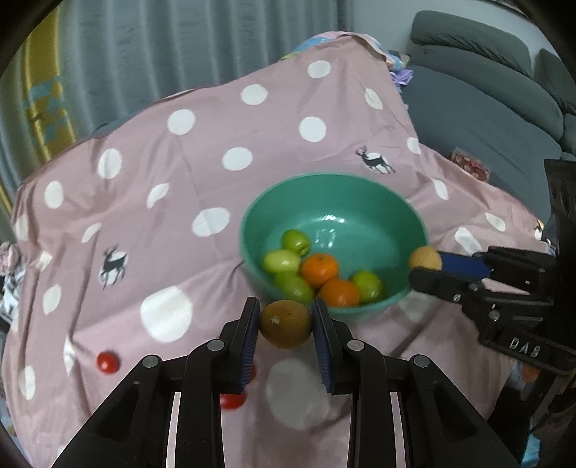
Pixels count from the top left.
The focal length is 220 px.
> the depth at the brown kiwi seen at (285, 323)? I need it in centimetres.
10.5
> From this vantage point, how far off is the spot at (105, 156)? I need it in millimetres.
361
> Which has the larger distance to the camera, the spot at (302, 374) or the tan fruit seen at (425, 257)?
spot at (302, 374)
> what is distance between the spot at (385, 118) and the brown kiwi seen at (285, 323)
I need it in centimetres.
58.6
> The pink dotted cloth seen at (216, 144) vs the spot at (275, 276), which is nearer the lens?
spot at (275, 276)
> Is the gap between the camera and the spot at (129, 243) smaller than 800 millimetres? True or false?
true
